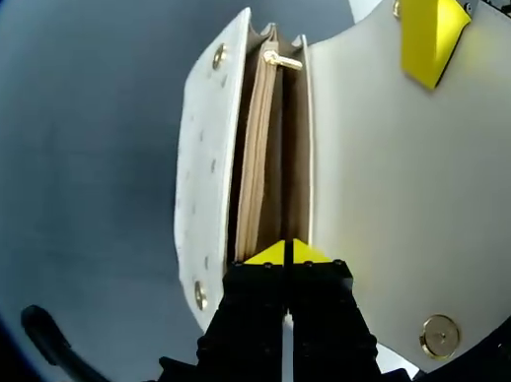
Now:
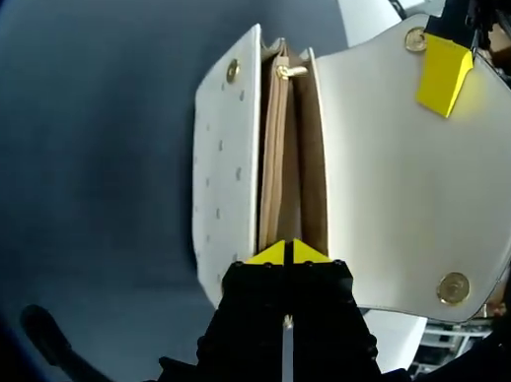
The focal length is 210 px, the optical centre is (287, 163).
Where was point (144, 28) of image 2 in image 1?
[141, 32]
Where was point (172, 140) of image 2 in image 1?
[168, 138]
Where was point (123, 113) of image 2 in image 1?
[122, 114]
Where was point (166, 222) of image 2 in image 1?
[162, 217]
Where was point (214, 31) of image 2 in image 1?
[211, 29]
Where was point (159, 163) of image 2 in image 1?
[156, 161]
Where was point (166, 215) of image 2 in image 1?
[162, 210]
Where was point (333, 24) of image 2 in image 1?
[342, 15]
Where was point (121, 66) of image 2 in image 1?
[120, 70]
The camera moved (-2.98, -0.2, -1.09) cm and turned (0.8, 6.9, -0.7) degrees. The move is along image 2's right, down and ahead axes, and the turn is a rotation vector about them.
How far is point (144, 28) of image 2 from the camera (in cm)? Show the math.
In image 1: (141, 32)
Lens distortion: too large to triangulate
Estimated depth ≈ 16.3 cm
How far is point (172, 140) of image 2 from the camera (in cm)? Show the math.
In image 1: (168, 138)
Lens distortion: too large to triangulate
Estimated depth ≈ 18.8 cm
